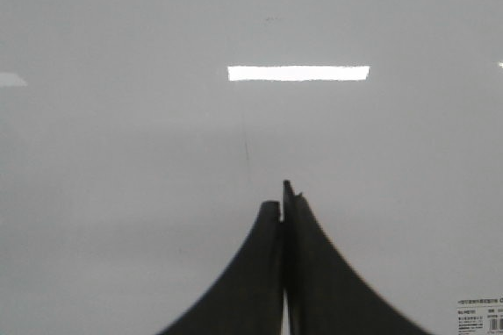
**Distance between end-effector fingertips and the small printed label seen at x=496, y=315, in m?**
Around 0.312 m.

